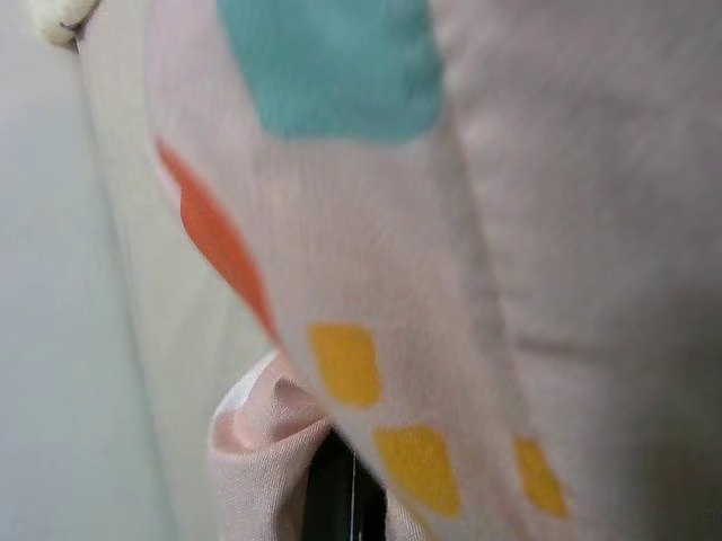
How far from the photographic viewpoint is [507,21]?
0.08 meters

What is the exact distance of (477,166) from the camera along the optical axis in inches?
2.44

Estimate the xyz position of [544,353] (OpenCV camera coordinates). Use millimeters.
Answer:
(23, 11, 59)

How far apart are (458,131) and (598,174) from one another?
0.02 meters

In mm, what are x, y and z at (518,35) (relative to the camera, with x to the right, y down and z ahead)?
(27, -40, 78)

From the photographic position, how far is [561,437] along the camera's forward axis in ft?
0.19

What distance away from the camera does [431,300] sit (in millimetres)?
65

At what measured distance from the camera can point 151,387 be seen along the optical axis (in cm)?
77.5

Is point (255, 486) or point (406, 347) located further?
point (255, 486)

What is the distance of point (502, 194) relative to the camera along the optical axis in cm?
6.1

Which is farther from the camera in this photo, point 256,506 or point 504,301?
point 256,506

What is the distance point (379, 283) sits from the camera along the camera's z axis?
6.7cm

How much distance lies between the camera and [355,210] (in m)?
0.08

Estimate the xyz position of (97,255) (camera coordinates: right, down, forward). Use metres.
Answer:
(-0.516, -0.025, 0.881)

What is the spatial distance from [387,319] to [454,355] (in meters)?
0.01

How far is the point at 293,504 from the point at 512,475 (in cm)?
4.7

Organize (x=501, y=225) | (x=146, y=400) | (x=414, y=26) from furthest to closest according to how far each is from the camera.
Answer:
1. (x=146, y=400)
2. (x=414, y=26)
3. (x=501, y=225)

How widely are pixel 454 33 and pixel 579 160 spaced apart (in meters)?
0.04

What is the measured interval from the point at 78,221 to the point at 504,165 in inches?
39.77

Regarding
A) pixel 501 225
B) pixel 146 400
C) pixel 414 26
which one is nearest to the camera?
pixel 501 225

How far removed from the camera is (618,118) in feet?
0.23

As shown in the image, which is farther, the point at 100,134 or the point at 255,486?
the point at 100,134

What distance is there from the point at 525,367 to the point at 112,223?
0.99 meters
